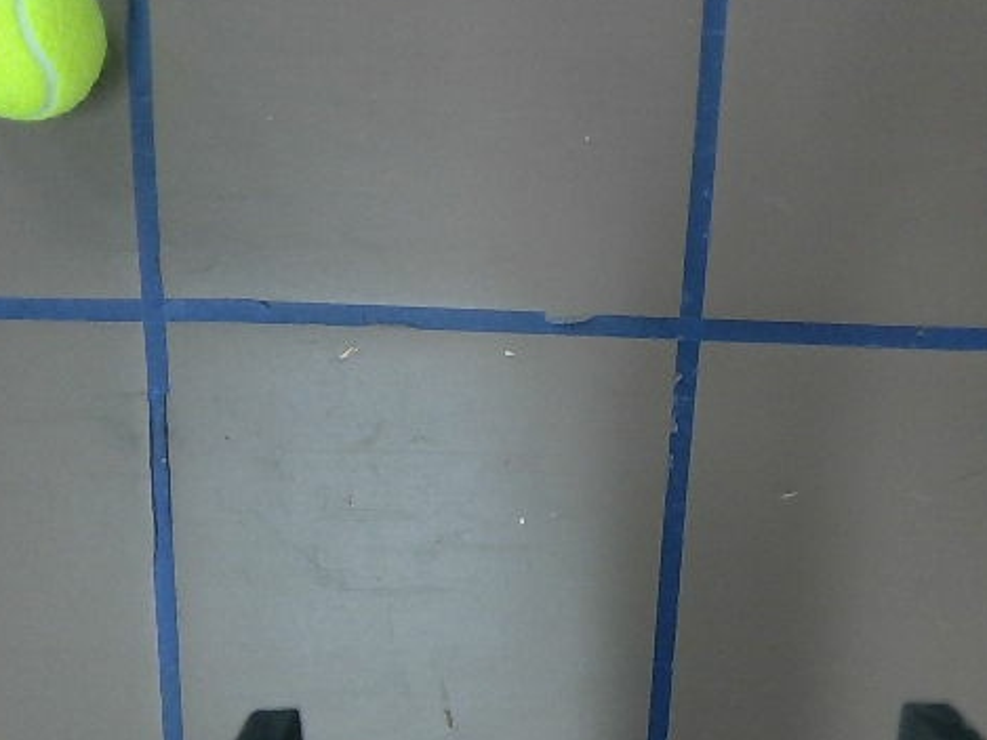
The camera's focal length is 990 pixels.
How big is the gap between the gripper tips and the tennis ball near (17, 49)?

34.3 cm.

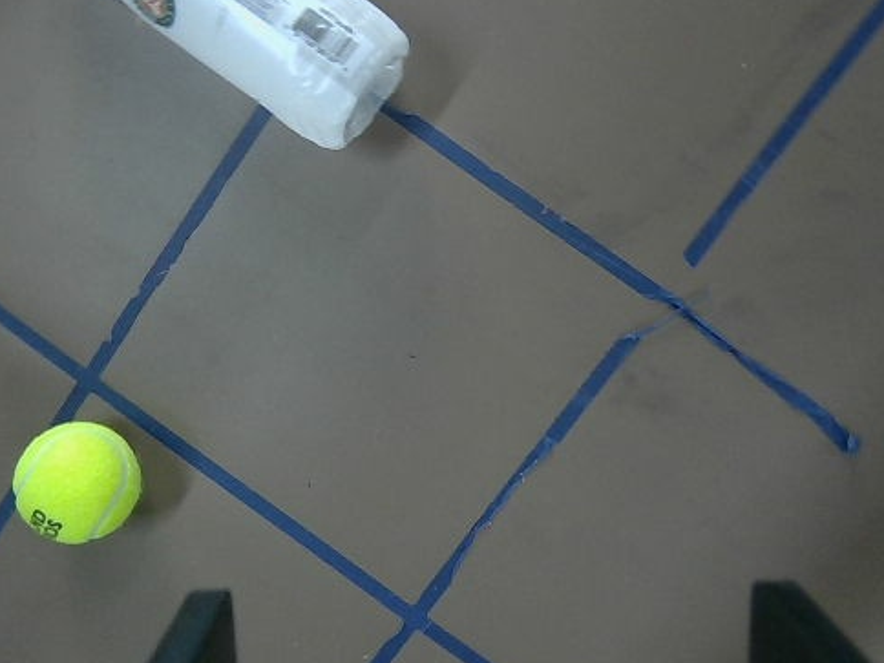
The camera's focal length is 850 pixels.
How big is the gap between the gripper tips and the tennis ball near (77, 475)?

36.4 cm.

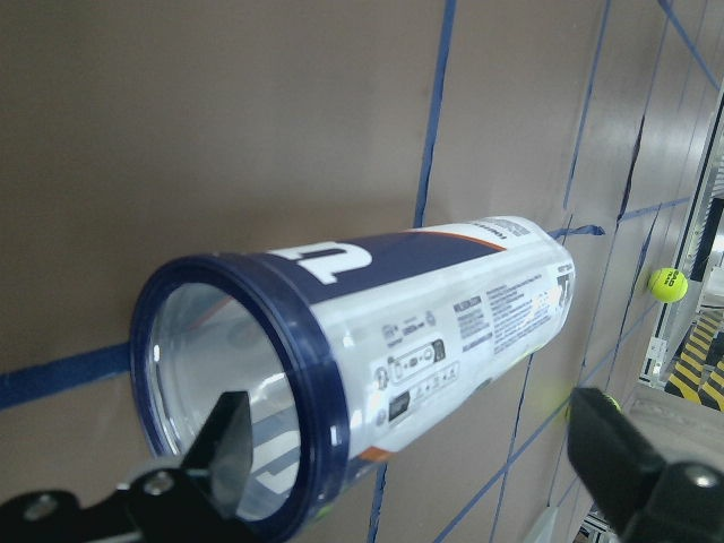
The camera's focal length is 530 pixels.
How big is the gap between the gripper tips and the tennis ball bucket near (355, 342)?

3.6 cm.

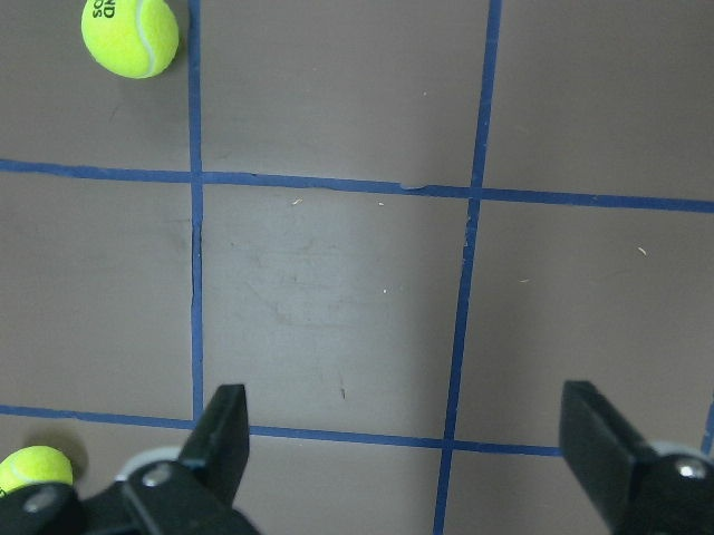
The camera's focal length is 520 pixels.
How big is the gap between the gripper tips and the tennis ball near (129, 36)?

33.7 cm.

